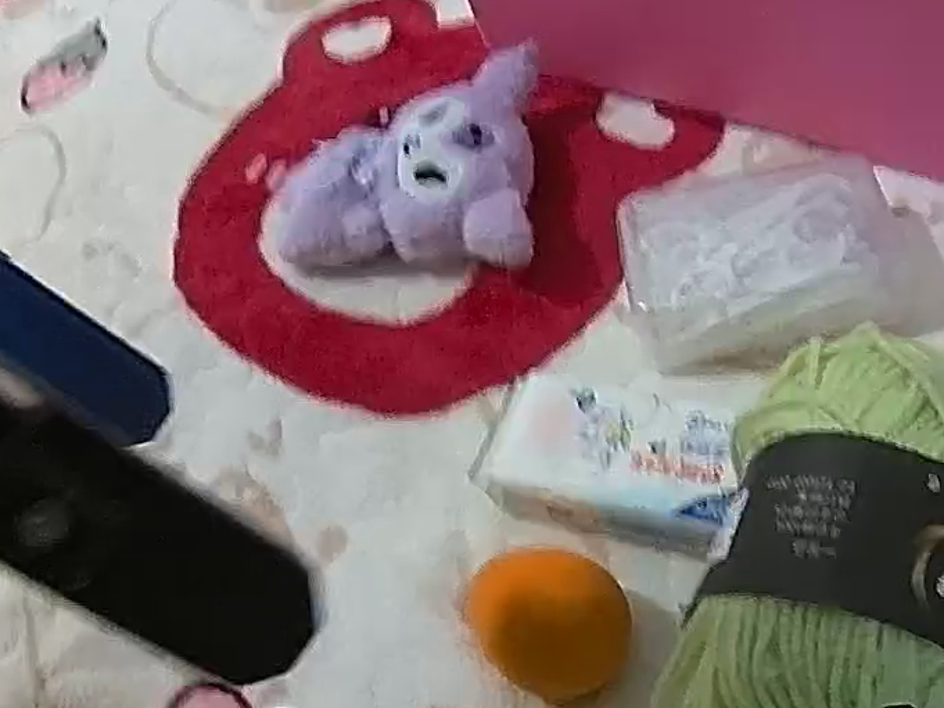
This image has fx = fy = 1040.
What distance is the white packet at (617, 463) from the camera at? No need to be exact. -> The depth is 27 centimeters.
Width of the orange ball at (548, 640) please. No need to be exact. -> Something like 4 centimeters.
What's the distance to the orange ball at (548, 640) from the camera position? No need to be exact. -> About 24 centimeters from the camera.
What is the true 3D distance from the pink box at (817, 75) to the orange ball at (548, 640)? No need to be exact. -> About 20 centimeters apart.
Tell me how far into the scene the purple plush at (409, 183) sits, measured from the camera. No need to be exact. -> 32 centimeters, roughly.
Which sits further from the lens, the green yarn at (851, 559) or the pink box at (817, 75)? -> That's the pink box.
